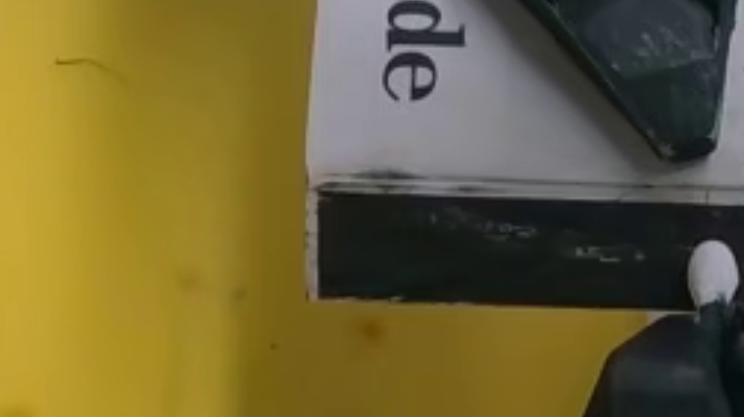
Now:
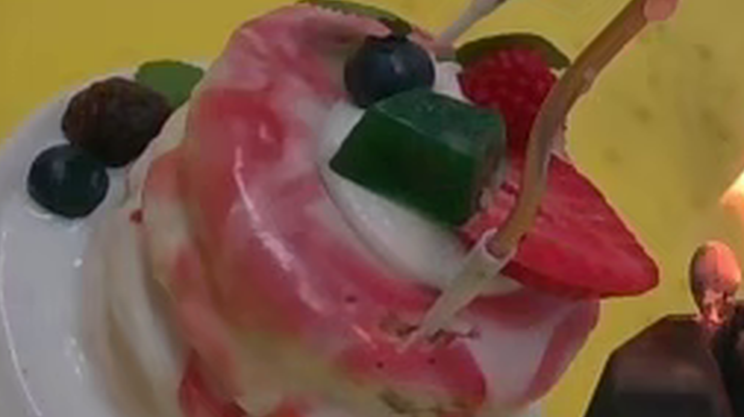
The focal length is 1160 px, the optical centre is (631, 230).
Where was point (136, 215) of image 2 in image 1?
out of view
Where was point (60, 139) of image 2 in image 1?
hidden
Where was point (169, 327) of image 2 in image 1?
out of view
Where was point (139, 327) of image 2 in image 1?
out of view
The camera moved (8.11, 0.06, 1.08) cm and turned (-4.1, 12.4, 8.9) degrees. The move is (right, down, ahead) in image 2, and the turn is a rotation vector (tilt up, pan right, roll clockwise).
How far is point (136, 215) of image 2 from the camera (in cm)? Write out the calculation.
Match in image 1: out of view, so can't triangulate
Depth: about 20.2 cm
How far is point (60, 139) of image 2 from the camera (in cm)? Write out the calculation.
Match in image 1: hidden, so can't triangulate
Depth: about 22.8 cm
